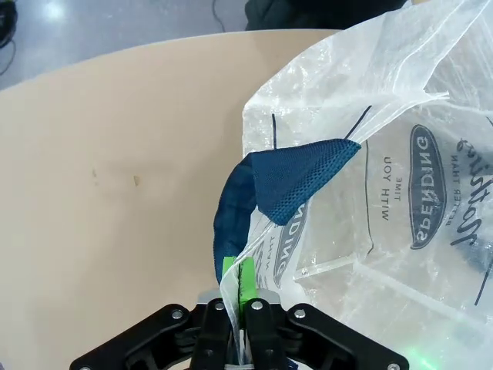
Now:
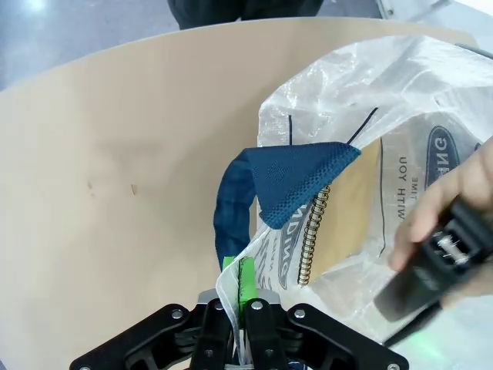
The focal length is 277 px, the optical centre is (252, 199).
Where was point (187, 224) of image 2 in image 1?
[183, 223]
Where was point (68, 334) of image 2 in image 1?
[60, 323]
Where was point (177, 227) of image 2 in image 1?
[174, 225]
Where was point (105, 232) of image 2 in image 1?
[105, 224]
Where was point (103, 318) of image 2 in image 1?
[96, 309]
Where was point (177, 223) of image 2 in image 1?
[174, 221]
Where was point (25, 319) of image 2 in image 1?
[21, 304]
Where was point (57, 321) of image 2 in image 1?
[51, 309]
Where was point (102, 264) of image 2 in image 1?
[99, 255]
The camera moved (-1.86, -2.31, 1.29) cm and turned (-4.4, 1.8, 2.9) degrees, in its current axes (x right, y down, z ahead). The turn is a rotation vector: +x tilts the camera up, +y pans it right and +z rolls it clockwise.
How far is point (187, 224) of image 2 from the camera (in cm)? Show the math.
Same point in image 1: (183, 223)
Lens distortion: small
Without the rotation = (183, 223) rotated by (4.4, -1.8, -2.9) degrees = (175, 205)
Shift in y = 205 - 224 = -19 px
Pixels from centre = 205 - 199 = 6 px
Depth = (focal length · move down - pixels from centre · move ahead) / shift = (277 · (-2.31) - 6 · 1.29) / (-19) = (-639.87 - 7.74) / (-19) = -647.61 / (-19) = 34.1 cm
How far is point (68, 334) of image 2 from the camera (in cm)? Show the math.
Same point in image 1: (60, 323)
Lens distortion: too large to triangulate
Estimated depth ≈ 31.1 cm
